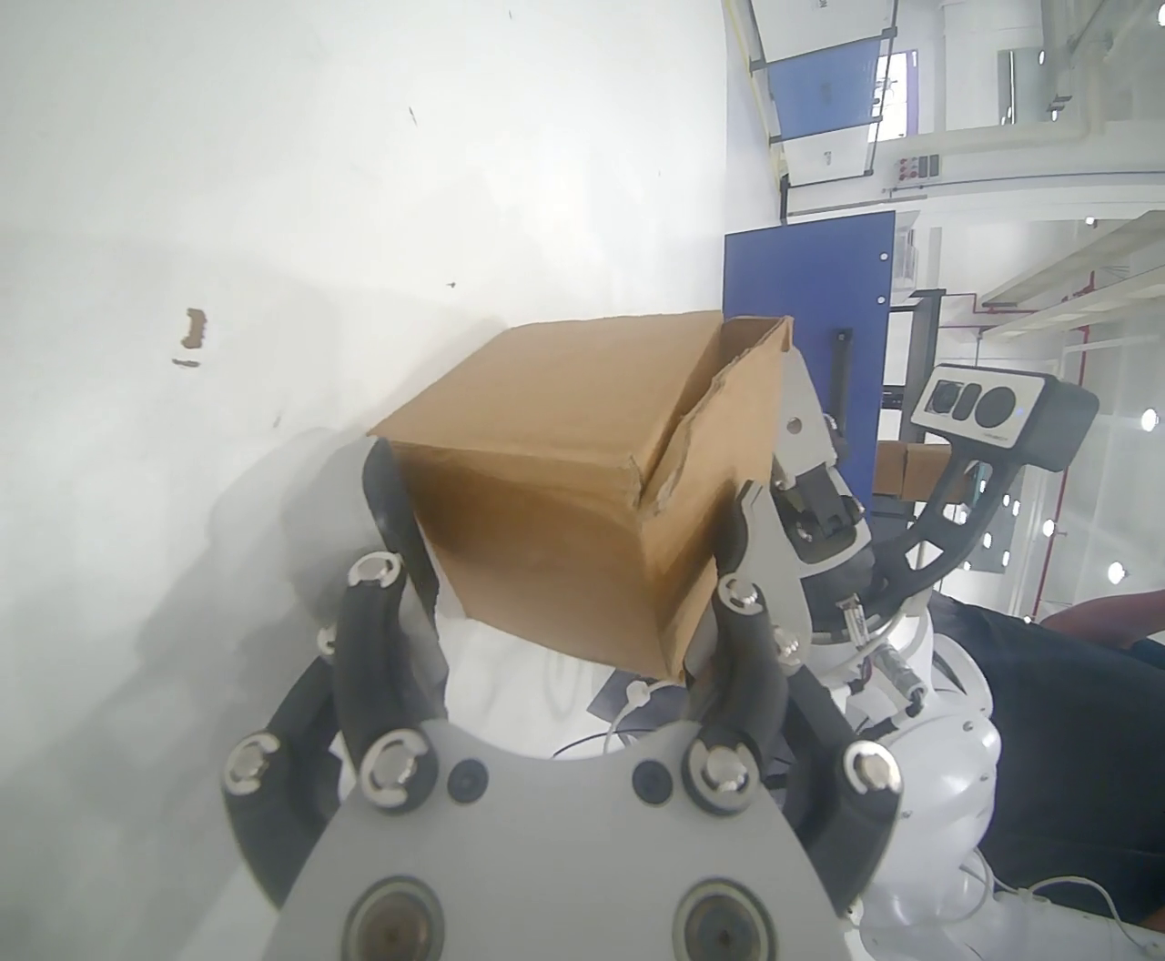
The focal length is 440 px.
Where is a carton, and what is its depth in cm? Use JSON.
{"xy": [546, 410], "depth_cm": 10.5}
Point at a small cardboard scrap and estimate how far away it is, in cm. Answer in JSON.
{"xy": [196, 331], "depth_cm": 8.5}
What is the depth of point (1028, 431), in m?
0.163
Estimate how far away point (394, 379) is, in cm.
12.9
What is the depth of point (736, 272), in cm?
52.7
